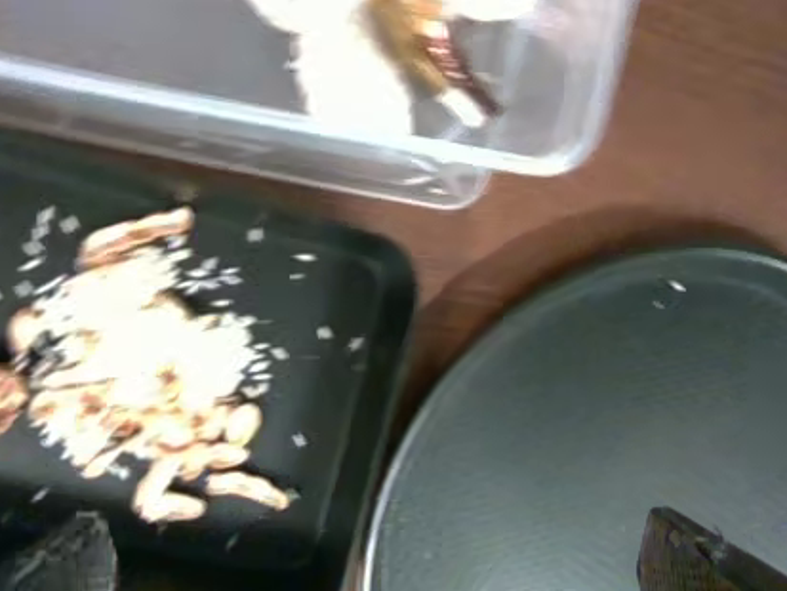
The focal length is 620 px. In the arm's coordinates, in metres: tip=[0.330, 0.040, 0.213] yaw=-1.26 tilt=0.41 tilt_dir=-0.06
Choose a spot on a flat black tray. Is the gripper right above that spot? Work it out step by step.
Flat black tray: pixel (342, 534)
Where the gripper would land: (312, 358)
Error right in the picture ≈ 0.014 m
Error up in the picture ≈ -0.085 m
Picture right, in the arm's axes = (cos(yaw), sin(yaw)) = (cos(-1.26), sin(-1.26)) = (0.306, -0.952)
Picture up, in the arm's axes = (-sin(yaw), cos(yaw)) = (0.952, 0.306)
Move = error right × picture right + error up × picture up = 0.014 × (0.306, -0.952) + (-0.085) × (0.952, 0.306) = (-0.077, -0.039) m
Goal = tip + move = (0.330, 0.040) + (-0.077, -0.039) = (0.253, 0.001) m
Length of the move = √((-0.077)² + (-0.039)²) = 0.086 m
Lined up (within 0.02 m)? 0.086 ≥ 0.02, so no
